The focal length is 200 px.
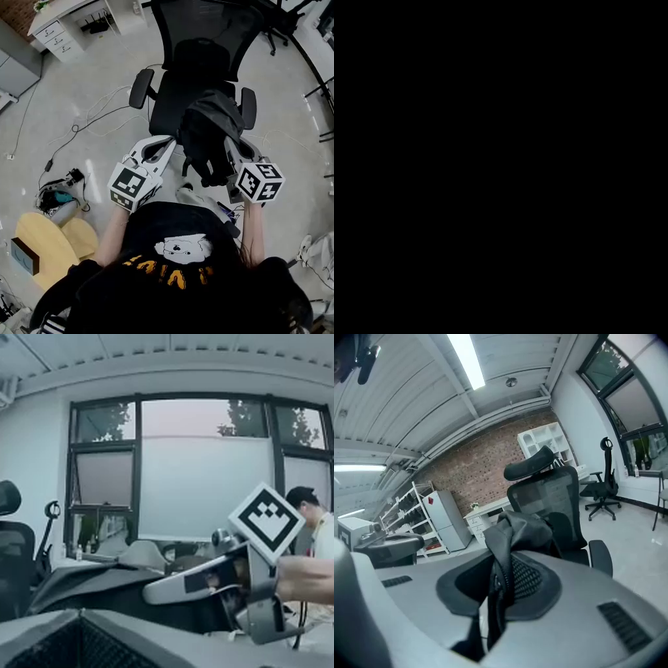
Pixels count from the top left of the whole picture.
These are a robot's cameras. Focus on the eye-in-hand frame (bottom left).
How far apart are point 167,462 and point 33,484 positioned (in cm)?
164.9

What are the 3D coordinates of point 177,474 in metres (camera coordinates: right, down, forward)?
(0.119, -0.313, 2.446)

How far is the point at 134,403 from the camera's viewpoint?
7.974 ft

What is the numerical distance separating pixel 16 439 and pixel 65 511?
3.899ft

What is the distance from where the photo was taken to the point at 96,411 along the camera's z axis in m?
2.440

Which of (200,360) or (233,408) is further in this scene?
(233,408)

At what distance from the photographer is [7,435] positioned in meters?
2.009

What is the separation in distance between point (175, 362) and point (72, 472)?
5.888 feet

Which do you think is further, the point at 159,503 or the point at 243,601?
the point at 159,503

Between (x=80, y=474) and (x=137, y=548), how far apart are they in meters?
1.227

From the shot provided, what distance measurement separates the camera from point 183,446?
8.113 feet

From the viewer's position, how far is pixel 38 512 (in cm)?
198.6

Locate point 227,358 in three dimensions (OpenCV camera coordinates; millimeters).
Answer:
(786, -1554, 2144)

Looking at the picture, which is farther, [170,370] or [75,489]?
[75,489]

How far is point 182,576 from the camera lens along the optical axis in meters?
0.215

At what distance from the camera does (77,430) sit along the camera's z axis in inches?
94.78

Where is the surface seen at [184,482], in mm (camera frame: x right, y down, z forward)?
(207, -220, 2450)

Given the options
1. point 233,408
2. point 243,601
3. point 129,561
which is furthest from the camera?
point 233,408

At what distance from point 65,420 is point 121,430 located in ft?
2.416

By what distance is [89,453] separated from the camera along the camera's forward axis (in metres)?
2.383

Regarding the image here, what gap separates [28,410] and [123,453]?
1408 millimetres

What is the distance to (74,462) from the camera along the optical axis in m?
2.353

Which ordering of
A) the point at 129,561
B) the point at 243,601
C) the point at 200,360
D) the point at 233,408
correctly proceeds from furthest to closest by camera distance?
the point at 233,408 → the point at 200,360 → the point at 129,561 → the point at 243,601
